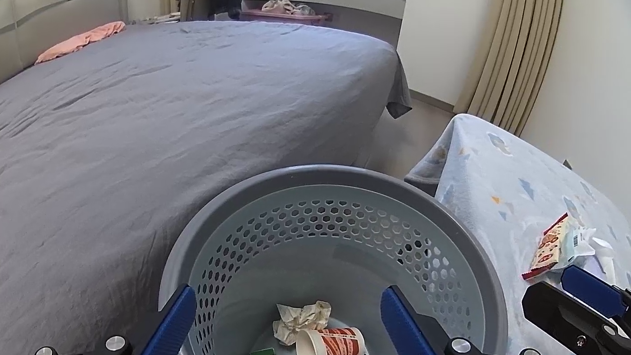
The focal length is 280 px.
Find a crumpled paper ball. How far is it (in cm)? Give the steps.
Location: (300, 316)
Endpoints: (272, 326), (328, 321)
Size in the image = sqrt((328 - 272)^2 + (326 - 321)^2) = 56 px
Physical size ≈ 8.0 cm
Depth = focal length * physical size / size in the image = 280 * 8.0 / 56 = 40.0 cm
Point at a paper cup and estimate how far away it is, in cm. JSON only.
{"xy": [329, 348], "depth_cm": 32.6}
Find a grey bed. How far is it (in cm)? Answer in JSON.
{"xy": [131, 129], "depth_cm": 28.6}
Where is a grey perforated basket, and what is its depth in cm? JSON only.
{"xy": [487, 274], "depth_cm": 18.5}
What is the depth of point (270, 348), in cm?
36.2
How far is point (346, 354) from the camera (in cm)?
33.1
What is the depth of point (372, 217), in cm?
29.3
